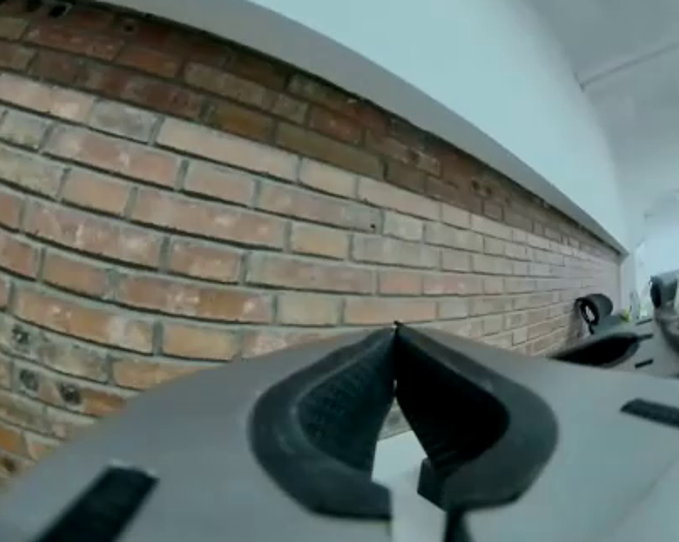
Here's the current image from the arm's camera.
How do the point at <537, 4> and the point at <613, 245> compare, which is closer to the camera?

point at <537, 4>

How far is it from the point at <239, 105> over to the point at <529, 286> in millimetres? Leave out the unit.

1003

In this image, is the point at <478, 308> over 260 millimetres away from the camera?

Yep

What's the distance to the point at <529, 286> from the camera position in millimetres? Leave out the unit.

770

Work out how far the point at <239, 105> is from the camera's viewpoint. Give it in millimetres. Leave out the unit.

365

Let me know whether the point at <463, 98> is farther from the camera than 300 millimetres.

Yep

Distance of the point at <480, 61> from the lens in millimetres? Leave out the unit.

452

